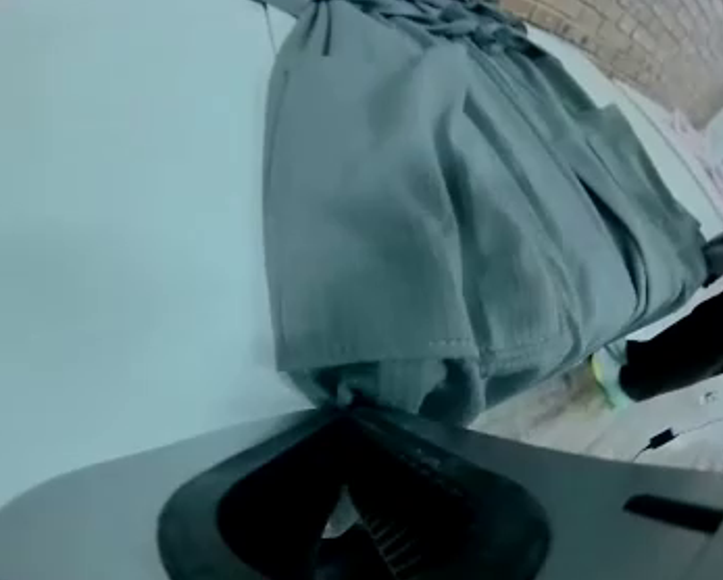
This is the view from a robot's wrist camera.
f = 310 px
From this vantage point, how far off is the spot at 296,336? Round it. approx. 5 in
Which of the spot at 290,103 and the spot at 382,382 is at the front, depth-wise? the spot at 382,382
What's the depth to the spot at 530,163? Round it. approx. 8 in
